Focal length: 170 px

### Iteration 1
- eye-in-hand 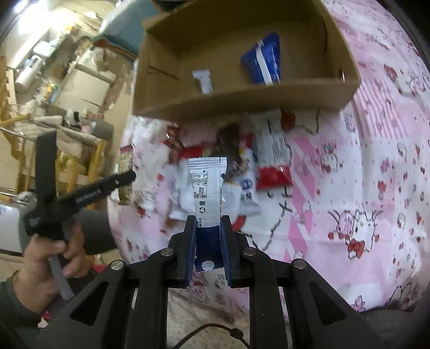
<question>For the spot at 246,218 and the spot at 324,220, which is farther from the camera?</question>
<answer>spot at 246,218</answer>

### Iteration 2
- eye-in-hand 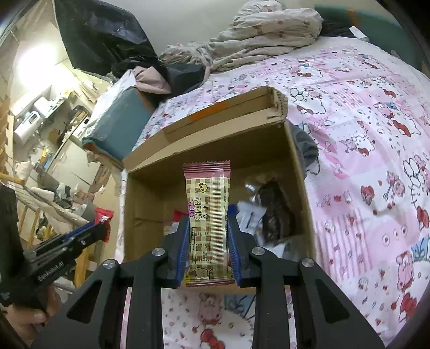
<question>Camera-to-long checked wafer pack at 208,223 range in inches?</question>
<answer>4.4</answer>
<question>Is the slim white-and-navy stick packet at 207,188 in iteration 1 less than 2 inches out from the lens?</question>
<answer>No.</answer>
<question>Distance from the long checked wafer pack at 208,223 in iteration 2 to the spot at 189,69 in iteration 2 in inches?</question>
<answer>37.0</answer>
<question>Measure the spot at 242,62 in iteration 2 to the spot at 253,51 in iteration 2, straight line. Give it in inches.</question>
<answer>3.3</answer>
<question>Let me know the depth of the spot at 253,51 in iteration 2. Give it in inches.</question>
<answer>24.9</answer>
